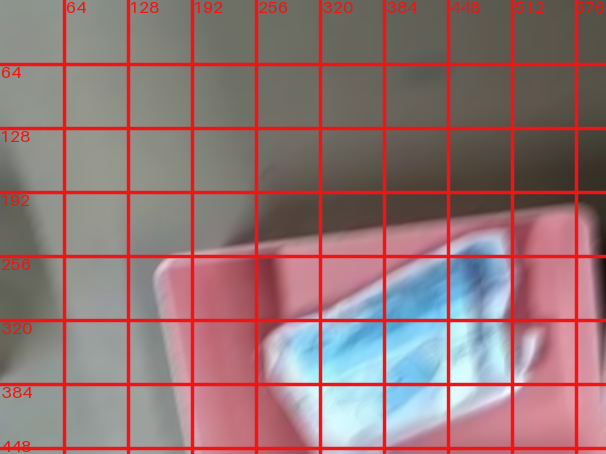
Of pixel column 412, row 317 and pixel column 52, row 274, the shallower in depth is pixel column 412, row 317.
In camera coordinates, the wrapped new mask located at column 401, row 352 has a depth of 571 mm.
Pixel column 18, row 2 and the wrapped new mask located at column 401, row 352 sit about 463 mm from each other.
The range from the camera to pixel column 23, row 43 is 649 mm.
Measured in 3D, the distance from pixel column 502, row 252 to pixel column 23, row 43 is 465 mm.
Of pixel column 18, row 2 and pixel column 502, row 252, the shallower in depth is pixel column 502, row 252.
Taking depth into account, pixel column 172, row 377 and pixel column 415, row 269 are 257 mm apart.
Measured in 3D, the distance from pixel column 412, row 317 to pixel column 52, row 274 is 347 mm.
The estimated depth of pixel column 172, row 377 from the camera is 653 mm.
